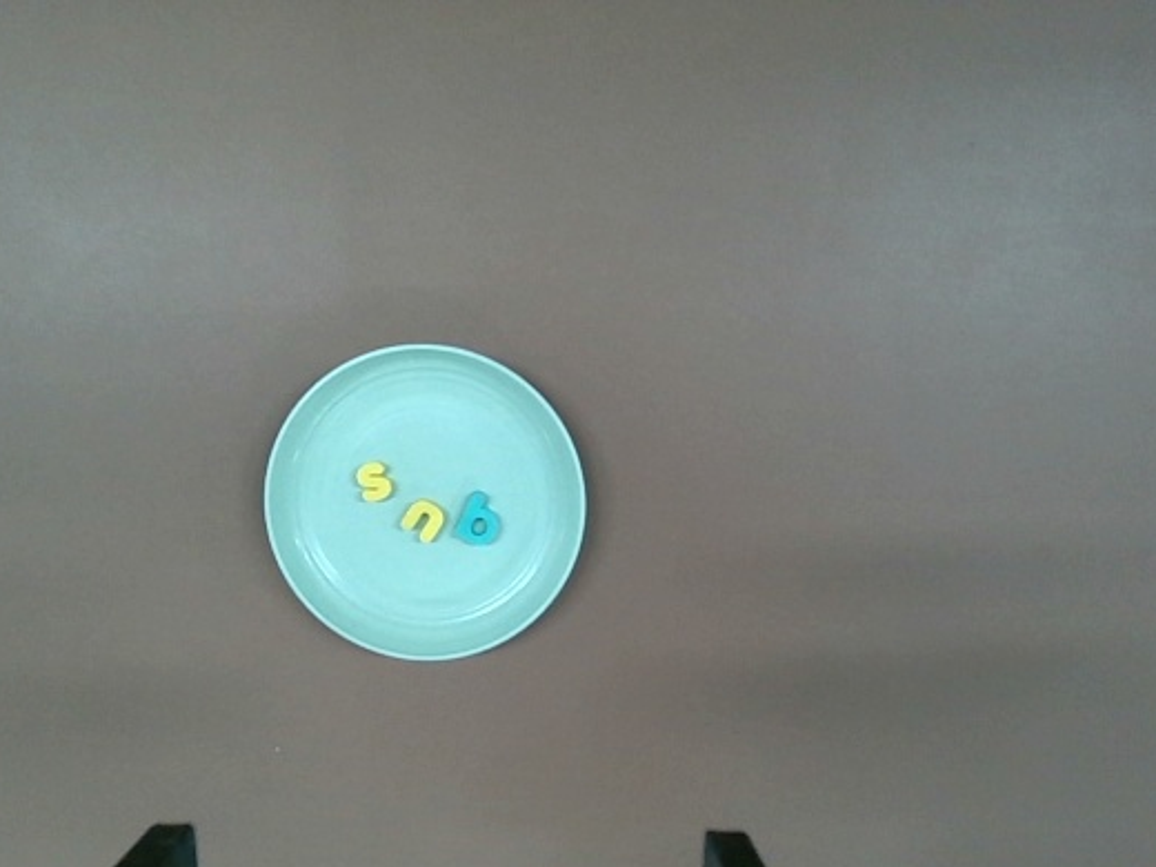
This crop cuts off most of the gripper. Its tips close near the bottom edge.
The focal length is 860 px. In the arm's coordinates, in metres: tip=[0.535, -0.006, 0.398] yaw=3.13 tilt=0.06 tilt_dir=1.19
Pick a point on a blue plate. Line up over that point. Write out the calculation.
Blue plate: at (456, 427)
Where the gripper would land: (505, 522)
Gap right in the image ≈ -0.030 m
Gap up in the image ≈ 0.061 m
Image right, in the arm's axes = (cos(yaw), sin(yaw)) = (cos(3.13), sin(3.13)) = (-1.000, 0.012)
Image up, in the arm's axes = (-sin(yaw), cos(yaw)) = (-0.012, -1.000)
Move = gap right × image right + gap up × image up = -0.030 × (-1.000, 0.012) + 0.061 × (-0.012, -1.000) = (0.029, -0.061) m
New position = tip + move = (0.535, -0.006) + (0.029, -0.061) = (0.564, -0.067) m
Distance to move = √(0.029² + (-0.061)²) = 0.068 m
Lined up to begin with (within 0.02 m)? 0.068 ≥ 0.02, so no
